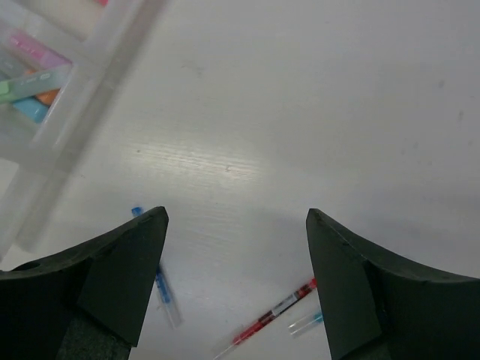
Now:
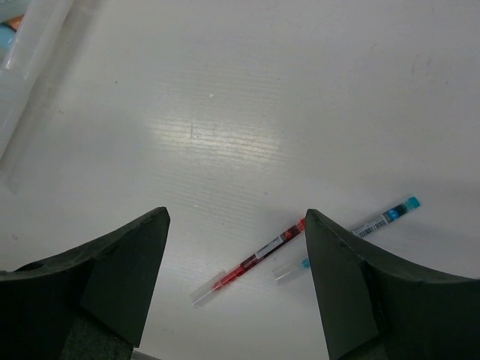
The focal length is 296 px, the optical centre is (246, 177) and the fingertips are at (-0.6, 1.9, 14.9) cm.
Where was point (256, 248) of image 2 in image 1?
[272, 304]
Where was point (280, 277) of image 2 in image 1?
[296, 331]
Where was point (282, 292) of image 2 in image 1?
[297, 344]
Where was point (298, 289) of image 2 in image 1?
[311, 341]
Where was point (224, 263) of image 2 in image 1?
[241, 316]
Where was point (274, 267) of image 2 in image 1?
[289, 321]
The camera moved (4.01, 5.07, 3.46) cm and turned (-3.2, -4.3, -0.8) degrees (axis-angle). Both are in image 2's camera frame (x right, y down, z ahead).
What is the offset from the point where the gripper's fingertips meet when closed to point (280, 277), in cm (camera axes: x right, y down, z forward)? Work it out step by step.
In image 1: (296, 331)
Lens distortion: small
Corrected for the turn = (296, 331) rotated by (3.2, 4.3, 0.8) degrees = (315, 314)
Disparity in y = 314 − 277 = 37 px
Pixels from centre = 314 − 177 = 137 px
Depth = (focal length × move down − pixels from centre × move ahead) ÷ disparity = (296 × 5.07 − 137 × 3.46) ÷ 37 = (1500.72 − 474.02) ÷ 37 = 1026.7 ÷ 37 = 27.7 cm
Right of the camera = (x − centre x) × depth ÷ focal length = (280 − 246) × 27.7 ÷ 296 = 3.2 cm
Down from the camera = (y − centre y) × depth ÷ focal length = (277 − 177) × 27.7 ÷ 296 = 9.4 cm
From the fingertips = (right, down, depth) − fingertips = (3.2, 9.4, 27.7) − (-0.6, 1.9, 14.9) = (3.8, 7.5, 12.8) cm
Between the fingers? no
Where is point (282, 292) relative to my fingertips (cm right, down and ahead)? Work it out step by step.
In image 1: (297, 344)
Lens distortion: small
Corrected for the turn = (297, 344) rotated by (3.2, 4.3, 0.8) degrees = (316, 326)
Disparity in x = 316 − 282 = 34 px
Pixels from centre = 316 − 246 = 70 px
Depth = (focal length × move right − pixels from centre × move ahead) ÷ disparity = (296 × 4.01 − 70 × 3.46) ÷ 34 = (1186.96 − 242.2) ÷ 34 = 944.76 ÷ 34 = 27.8 cm
Right of the camera = (x − centre x) × depth ÷ focal length = (282 − 246) × 27.8 ÷ 296 = 3.4 cm
Down from the camera = (y − centre y) × depth ÷ focal length = (292 − 177) × 27.8 ÷ 296 = 10.8 cm
From the fingertips = (right, down, depth) − fingertips = (3.4, 10.8, 27.8) − (-0.6, 1.9, 14.9) = (4.0, 8.9, 12.9) cm
Between the fingers? no
